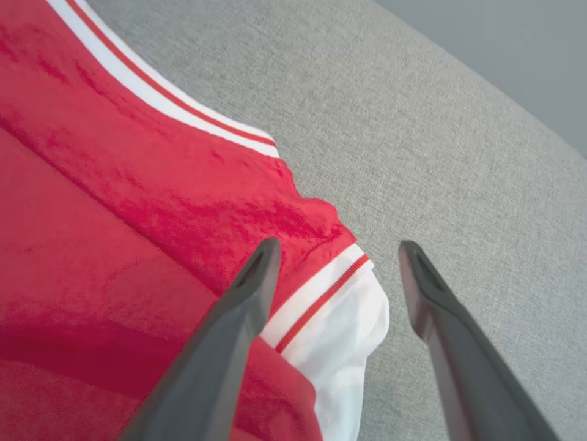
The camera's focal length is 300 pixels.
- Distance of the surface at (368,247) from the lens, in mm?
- 163 millimetres
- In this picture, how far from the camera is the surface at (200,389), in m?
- 0.061 metres
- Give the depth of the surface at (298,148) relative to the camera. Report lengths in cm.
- 16.4 centimetres
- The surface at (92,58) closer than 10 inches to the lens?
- yes
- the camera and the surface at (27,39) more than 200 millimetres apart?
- no
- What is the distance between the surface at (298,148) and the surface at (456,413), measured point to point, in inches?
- 5.4 inches
